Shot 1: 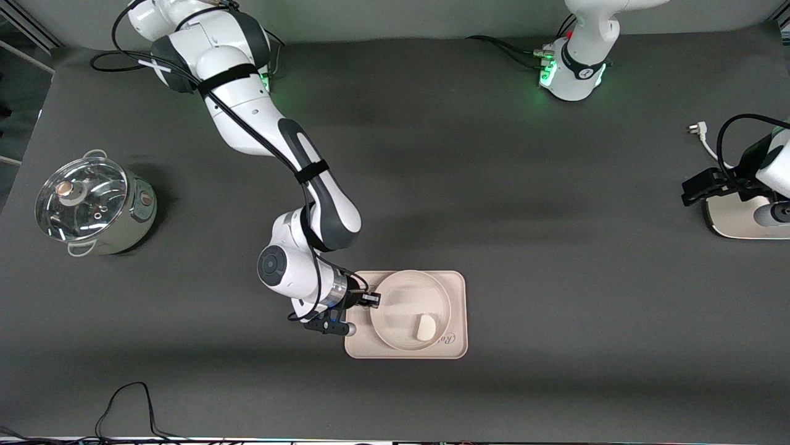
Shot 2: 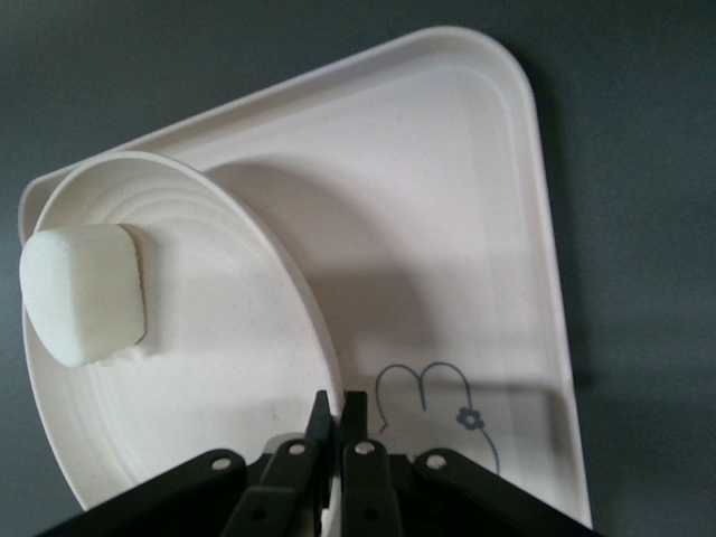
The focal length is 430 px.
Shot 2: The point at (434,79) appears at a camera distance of 15.8cm.
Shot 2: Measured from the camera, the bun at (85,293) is 17.8cm away.
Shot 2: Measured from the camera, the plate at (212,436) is 20.0cm away.
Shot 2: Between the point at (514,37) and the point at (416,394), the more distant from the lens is the point at (416,394).
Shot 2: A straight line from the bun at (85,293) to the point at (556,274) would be 18.4cm long.
